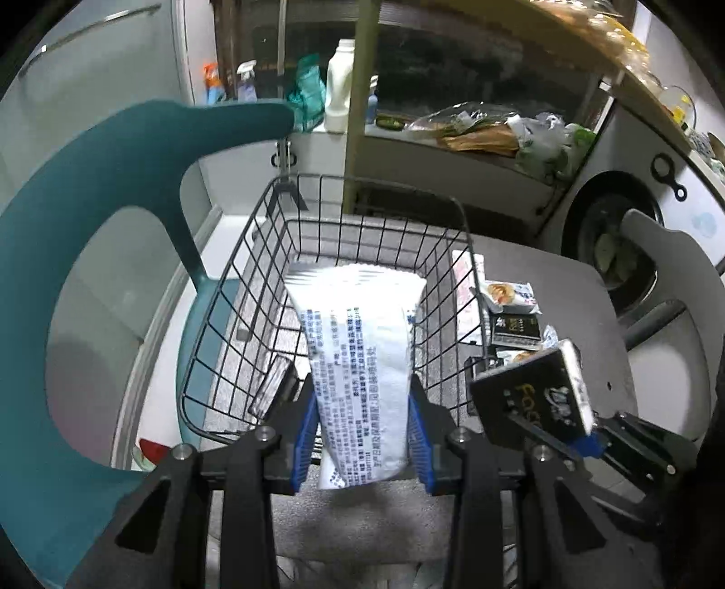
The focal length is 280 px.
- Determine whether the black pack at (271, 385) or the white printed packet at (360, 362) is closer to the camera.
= white printed packet
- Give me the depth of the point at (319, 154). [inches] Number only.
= 32.5
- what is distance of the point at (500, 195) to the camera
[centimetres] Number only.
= 87.4
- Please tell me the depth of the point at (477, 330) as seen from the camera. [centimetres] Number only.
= 32.8
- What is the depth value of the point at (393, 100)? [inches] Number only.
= 30.2
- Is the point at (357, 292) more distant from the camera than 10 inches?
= no
